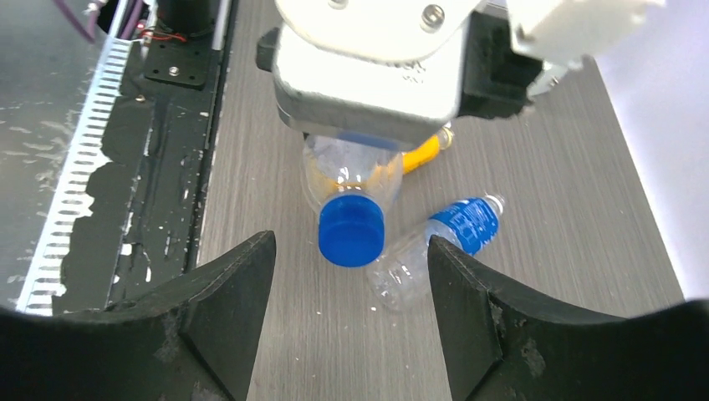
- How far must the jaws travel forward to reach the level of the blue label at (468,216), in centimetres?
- Around 17 centimetres
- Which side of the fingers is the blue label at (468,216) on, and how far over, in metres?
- Right by 0.13 metres
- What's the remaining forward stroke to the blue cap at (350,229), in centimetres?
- Around 1 centimetre
